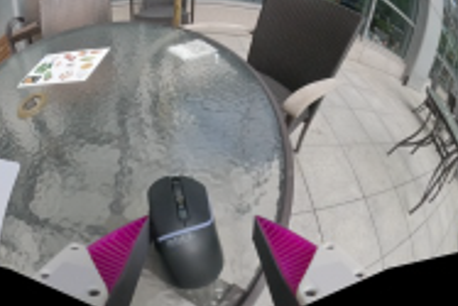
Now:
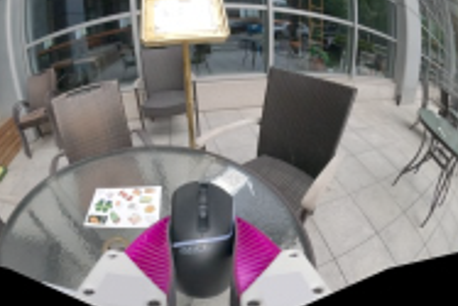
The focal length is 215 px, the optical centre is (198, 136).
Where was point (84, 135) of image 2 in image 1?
[65, 32]
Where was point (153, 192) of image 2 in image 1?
[98, 53]
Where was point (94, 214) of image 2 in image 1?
[31, 75]
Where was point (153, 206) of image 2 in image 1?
[91, 64]
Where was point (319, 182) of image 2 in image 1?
[310, 89]
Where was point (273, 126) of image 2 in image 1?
[267, 36]
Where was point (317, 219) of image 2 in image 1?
[301, 158]
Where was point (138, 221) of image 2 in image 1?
[68, 76]
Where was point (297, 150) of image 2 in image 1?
[290, 68]
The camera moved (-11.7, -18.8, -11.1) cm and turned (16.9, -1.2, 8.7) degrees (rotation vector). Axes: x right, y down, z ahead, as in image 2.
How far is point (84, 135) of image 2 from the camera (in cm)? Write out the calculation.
Match in image 1: (65, 32)
Lens distortion: too large to triangulate
Depth by eye ≈ 128.5 cm
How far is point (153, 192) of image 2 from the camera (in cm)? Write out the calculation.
Match in image 1: (98, 53)
Lens distortion: too large to triangulate
Depth by eye ≈ 60.4 cm
